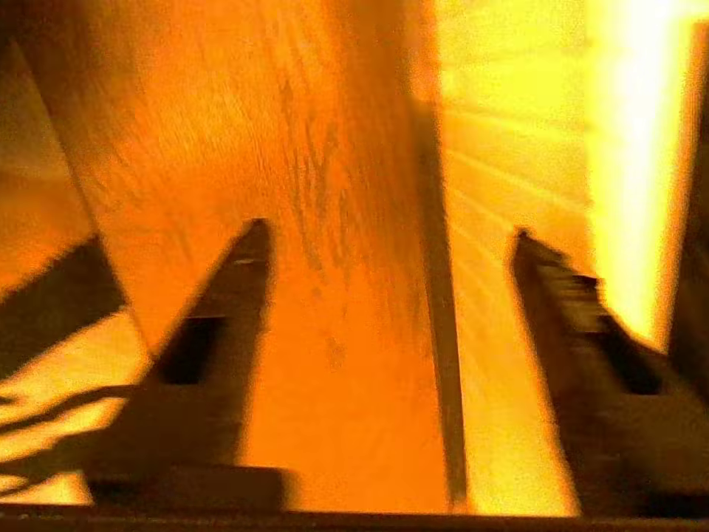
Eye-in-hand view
Tell me how far into the scene the spot at pixel (x=131, y=356) sits, measured from the camera. Roughly is fine.
Somewhere near 57 centimetres.
How far off is the spot at pixel (x=335, y=406) from whoever took this picture? Roughly is fine.
Somewhere near 62 centimetres.
Which has more distance from the camera: the spot at pixel (x=385, y=423) or the spot at pixel (x=184, y=261)?
It's the spot at pixel (x=385, y=423).
The spot at pixel (x=131, y=356) from the spot at pixel (x=152, y=312), distance? Roughly is fine.
Close to 7 centimetres.
Work out how far the spot at pixel (x=377, y=420) is from the camera's viewpoint. Roughly is fine.
Maybe 63 centimetres.
Determine whether the spot at pixel (x=337, y=433) is positioned at a distance of less than 100 centimetres from the camera.
yep
How far is the spot at pixel (x=152, y=312) from me, looking through this camera? Roughly is fine.
Close to 54 centimetres.
